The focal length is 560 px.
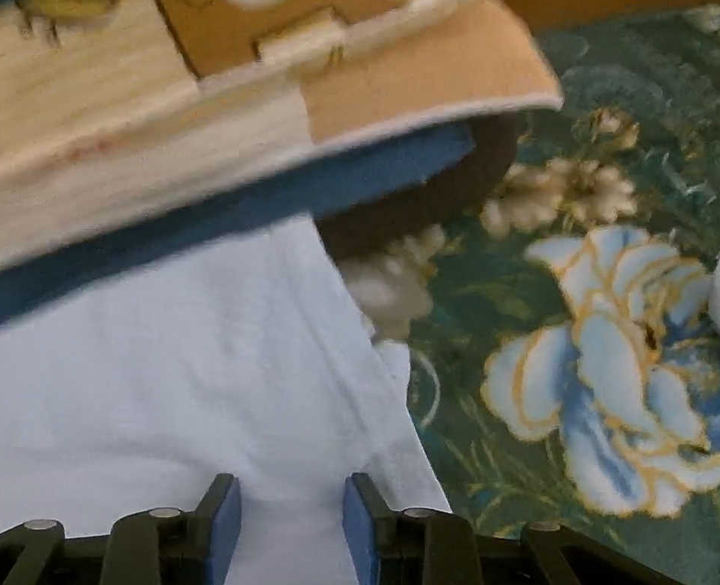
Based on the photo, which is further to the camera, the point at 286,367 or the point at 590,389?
the point at 590,389

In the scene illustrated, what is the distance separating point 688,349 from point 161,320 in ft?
1.007

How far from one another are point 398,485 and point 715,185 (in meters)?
0.408

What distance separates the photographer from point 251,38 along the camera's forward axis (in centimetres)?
21.9

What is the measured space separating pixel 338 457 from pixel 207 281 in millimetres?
76

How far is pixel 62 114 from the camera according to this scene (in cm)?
20.2

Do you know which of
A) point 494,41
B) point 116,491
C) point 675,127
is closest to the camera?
point 116,491

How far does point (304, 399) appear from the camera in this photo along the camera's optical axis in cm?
14.6

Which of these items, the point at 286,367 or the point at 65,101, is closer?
the point at 286,367

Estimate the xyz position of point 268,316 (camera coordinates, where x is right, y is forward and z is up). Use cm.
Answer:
(-2.6, 15.9, -0.7)

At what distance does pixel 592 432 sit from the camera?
0.956 feet

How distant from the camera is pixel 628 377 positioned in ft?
1.010

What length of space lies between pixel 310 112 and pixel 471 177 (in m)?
0.151

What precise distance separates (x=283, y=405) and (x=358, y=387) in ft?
0.069

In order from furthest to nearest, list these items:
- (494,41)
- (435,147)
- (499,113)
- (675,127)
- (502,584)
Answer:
(675,127), (499,113), (435,147), (494,41), (502,584)

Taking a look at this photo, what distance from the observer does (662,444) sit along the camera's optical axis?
279 millimetres

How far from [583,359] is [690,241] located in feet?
0.463

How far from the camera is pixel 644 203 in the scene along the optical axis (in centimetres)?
38.7

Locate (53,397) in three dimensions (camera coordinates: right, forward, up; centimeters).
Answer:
(-9.4, 15.3, -3.1)

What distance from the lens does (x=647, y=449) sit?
0.915 ft

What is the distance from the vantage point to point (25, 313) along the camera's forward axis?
255mm

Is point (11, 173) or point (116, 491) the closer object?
point (116, 491)

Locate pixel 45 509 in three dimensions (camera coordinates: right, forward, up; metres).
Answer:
(-0.088, 0.132, -0.060)
